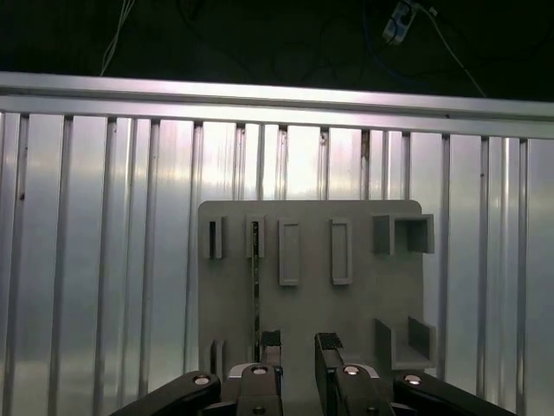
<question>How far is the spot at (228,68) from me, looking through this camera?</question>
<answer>roughly 1116 mm</answer>
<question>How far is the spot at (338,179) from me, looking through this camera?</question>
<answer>roughly 325 mm</answer>
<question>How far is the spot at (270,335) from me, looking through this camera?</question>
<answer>roughly 153 mm</answer>
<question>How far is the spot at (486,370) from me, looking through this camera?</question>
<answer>roughly 325 mm</answer>
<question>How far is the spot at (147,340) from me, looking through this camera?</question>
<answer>roughly 311 mm</answer>
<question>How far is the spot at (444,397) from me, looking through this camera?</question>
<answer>roughly 101 mm</answer>
